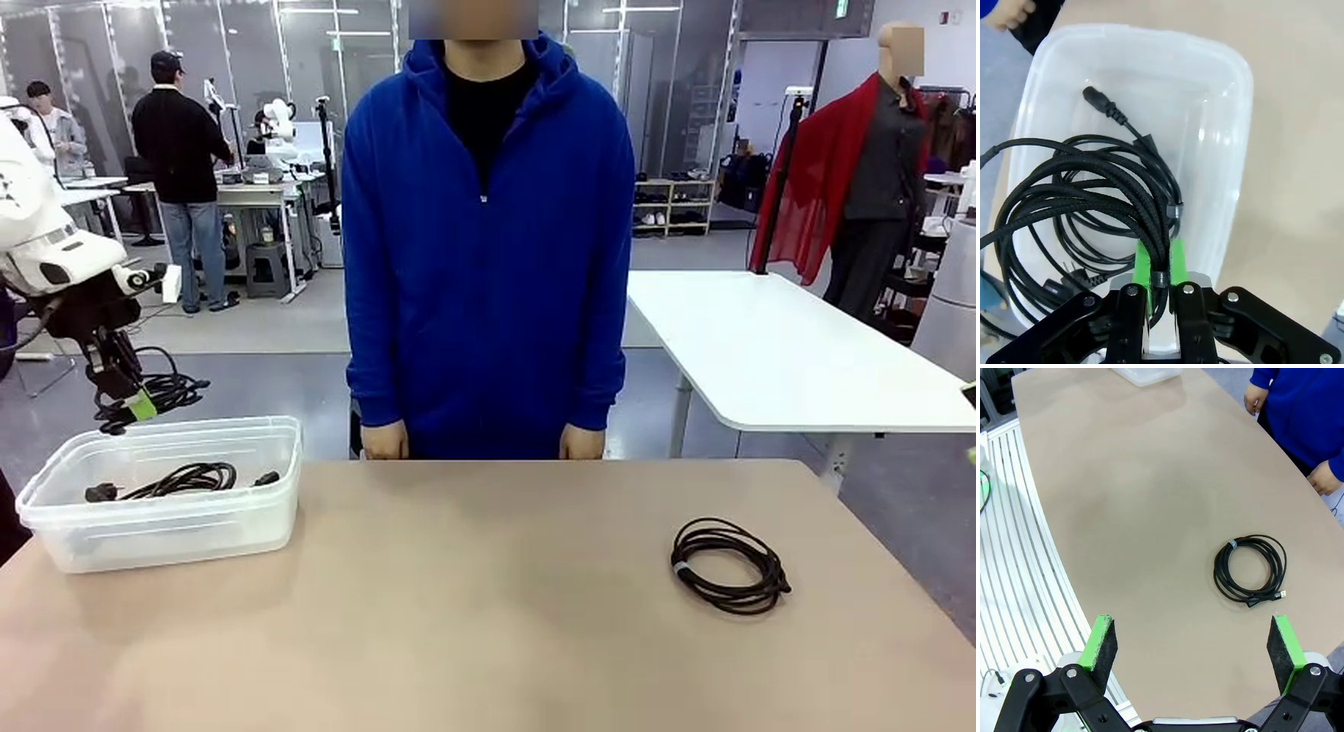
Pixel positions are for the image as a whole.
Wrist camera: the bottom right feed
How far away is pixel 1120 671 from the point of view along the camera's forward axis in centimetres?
43.3

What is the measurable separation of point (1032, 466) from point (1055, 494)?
0.114 meters

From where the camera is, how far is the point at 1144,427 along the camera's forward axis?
0.645 meters

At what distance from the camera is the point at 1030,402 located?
0.683 m

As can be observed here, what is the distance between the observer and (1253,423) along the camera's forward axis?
67.8 centimetres

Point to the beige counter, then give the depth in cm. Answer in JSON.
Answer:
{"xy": [1127, 505], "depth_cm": 55.4}

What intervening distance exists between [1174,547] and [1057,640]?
0.347 metres

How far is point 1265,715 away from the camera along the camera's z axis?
1.138 m

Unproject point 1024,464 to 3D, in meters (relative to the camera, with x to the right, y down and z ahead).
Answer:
(-0.437, -0.270, 0.768)

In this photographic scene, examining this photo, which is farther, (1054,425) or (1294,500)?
(1054,425)

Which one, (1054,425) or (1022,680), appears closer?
(1022,680)

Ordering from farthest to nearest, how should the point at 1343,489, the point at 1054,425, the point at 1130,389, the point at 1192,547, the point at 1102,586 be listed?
the point at 1343,489 > the point at 1130,389 > the point at 1054,425 > the point at 1192,547 > the point at 1102,586

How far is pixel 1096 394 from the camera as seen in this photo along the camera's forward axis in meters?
0.694

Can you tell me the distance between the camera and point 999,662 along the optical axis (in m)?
0.547

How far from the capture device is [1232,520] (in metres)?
0.553

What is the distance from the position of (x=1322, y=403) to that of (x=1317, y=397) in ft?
0.067

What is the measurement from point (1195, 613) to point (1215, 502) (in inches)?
9.37

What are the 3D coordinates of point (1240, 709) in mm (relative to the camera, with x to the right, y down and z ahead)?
(136, 283, 413)
